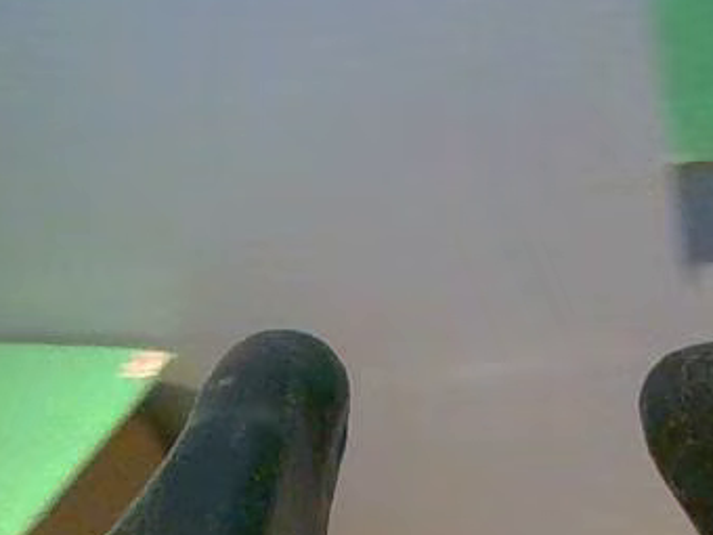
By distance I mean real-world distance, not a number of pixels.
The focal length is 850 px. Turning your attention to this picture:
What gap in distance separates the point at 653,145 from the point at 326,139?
153mm

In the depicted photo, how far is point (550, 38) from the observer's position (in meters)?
0.326

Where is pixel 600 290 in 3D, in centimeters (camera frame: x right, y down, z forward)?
(11.1, 1.0, 37.8)

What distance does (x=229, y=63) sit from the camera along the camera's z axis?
41.0cm

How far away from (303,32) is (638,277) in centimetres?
18.2

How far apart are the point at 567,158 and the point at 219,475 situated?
12.04 inches

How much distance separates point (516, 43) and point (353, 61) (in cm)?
7.7

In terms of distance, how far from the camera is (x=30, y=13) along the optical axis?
1.487ft

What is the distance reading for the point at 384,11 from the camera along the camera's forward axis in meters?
0.356

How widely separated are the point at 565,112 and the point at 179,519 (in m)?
0.303

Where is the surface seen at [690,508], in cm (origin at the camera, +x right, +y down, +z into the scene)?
(3.7, 2.6, 8.9)

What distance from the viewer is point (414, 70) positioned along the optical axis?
1.195ft

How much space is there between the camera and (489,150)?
0.367 meters

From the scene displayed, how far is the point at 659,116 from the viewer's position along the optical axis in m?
0.319

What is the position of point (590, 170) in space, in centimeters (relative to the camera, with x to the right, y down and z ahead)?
(9.7, -4.0, 34.8)

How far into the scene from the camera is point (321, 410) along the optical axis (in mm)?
87

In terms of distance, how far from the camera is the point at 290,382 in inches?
3.28
